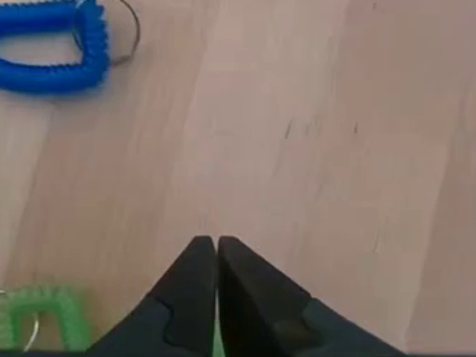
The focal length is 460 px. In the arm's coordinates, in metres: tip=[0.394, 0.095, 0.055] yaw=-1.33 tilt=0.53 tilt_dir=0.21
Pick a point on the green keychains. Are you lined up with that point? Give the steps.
Green keychains: at (26, 320)
Where the gripper would land: (200, 269)
Error right in the picture ~ -0.060 m
Error up in the picture ~ -0.017 m
Picture right, in the arm's axes = (cos(yaw), sin(yaw)) = (cos(-1.33), sin(-1.33)) = (0.238, -0.971)
Picture up, in the arm's axes = (-sin(yaw), cos(yaw)) = (0.971, 0.238)
Move = error right * picture right + error up * picture up = -0.060 * (0.238, -0.971) + (-0.017) * (0.971, 0.238) = (-0.031, 0.054) m
Target = tip + move = (0.394, 0.095) + (-0.031, 0.054) = (0.363, 0.149) m
Length of the move = sqrt((-0.031)**2 + 0.054**2) = 0.062 m
Lined up (within 0.02 m)? 0.062 >= 0.02, so no
